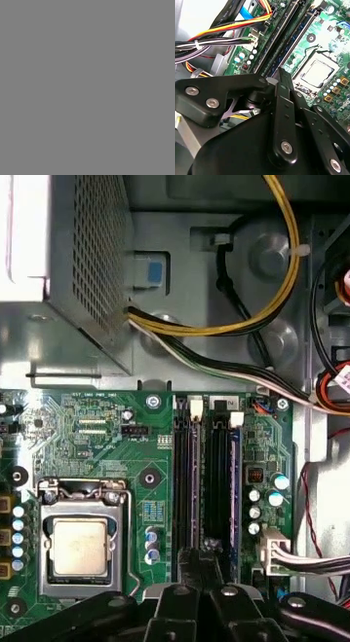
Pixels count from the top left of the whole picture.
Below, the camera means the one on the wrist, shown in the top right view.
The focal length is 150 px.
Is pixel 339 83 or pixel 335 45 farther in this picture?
pixel 339 83

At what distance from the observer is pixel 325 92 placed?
22.2 cm

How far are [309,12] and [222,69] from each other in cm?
14.4

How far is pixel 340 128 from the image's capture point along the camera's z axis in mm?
104

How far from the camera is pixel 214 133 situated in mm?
74

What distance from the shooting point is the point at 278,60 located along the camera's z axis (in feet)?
0.647

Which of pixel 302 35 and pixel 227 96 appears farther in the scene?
pixel 302 35

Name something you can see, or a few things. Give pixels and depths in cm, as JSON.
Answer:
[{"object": "ram", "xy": [291, 41], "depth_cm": 18.3}]

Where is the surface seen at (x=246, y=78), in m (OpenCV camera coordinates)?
(-0.012, -0.007, 0.111)

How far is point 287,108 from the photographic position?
9.3 cm

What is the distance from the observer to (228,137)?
0.218 ft

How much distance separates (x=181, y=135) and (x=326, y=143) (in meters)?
0.078

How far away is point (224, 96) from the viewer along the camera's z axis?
0.085 metres

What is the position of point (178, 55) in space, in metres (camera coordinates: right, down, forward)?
(-0.084, -0.032, 0.149)

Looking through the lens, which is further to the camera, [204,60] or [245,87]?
[204,60]

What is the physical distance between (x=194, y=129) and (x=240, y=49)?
147 millimetres

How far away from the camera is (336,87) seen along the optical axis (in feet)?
0.706

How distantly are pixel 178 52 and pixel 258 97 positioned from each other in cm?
9.9
